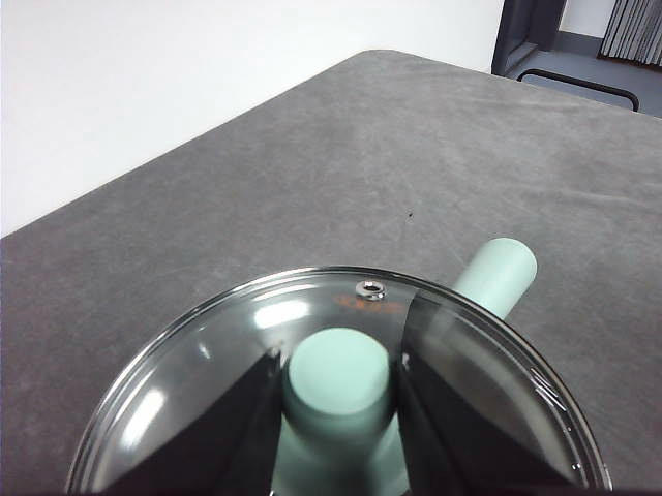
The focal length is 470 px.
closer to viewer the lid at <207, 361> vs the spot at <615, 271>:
the lid at <207, 361>
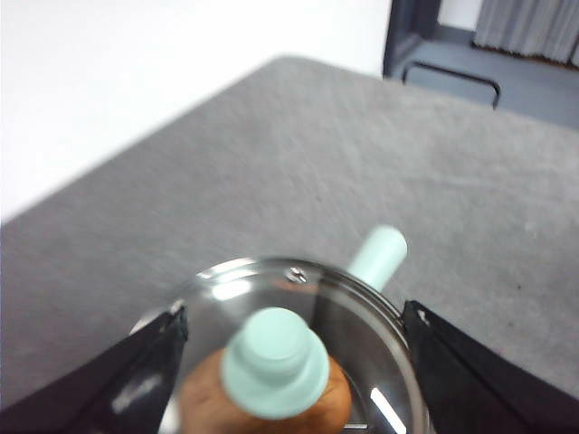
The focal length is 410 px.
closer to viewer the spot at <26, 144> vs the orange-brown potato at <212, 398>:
the orange-brown potato at <212, 398>
